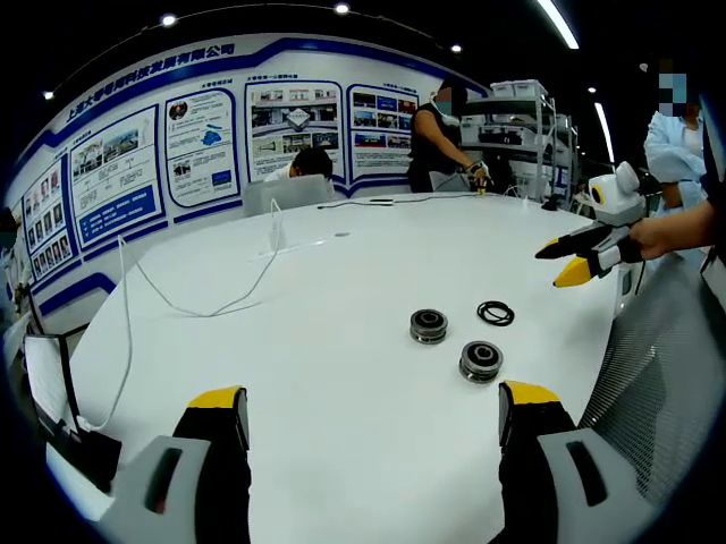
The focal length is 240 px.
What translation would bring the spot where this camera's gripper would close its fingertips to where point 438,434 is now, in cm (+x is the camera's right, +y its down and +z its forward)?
(4.8, 6.1, 3.4)

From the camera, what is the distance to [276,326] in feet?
0.91

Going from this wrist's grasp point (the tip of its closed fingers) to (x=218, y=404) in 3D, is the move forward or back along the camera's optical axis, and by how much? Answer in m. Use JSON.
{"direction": "back", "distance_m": 0.041}

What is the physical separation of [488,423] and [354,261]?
0.36 m

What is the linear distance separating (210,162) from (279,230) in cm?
181.4

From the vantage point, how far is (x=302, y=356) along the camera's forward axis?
233 mm

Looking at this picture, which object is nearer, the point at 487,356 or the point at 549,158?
the point at 487,356

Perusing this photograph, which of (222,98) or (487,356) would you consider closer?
(487,356)

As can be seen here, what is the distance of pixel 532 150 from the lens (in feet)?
5.46

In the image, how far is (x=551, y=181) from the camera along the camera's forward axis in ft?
7.01

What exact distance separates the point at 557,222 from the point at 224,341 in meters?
1.19

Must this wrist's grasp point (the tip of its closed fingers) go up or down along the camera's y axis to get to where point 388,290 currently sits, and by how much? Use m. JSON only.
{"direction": "up", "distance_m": 0.040}

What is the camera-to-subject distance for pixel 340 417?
0.17m

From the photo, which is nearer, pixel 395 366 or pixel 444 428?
pixel 444 428

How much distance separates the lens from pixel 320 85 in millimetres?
1728

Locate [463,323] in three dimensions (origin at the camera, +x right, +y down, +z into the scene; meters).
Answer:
(0.112, 0.055, 0.272)

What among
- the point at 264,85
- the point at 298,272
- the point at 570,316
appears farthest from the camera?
the point at 264,85

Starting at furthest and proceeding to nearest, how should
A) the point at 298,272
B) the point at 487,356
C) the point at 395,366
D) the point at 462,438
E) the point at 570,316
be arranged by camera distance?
1. the point at 298,272
2. the point at 570,316
3. the point at 395,366
4. the point at 487,356
5. the point at 462,438

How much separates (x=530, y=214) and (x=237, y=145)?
2209 mm

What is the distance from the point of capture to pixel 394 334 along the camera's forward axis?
0.861 feet

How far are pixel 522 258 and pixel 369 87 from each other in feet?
8.31

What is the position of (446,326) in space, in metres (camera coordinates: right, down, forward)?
(0.081, 0.052, 0.244)

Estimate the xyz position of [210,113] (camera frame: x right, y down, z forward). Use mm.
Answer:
(-1376, -1411, 1342)

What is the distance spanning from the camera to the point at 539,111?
1.41 m

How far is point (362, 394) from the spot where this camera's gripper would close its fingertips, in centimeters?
8.7

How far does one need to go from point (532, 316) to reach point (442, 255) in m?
0.23

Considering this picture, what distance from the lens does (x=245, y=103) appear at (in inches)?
57.96
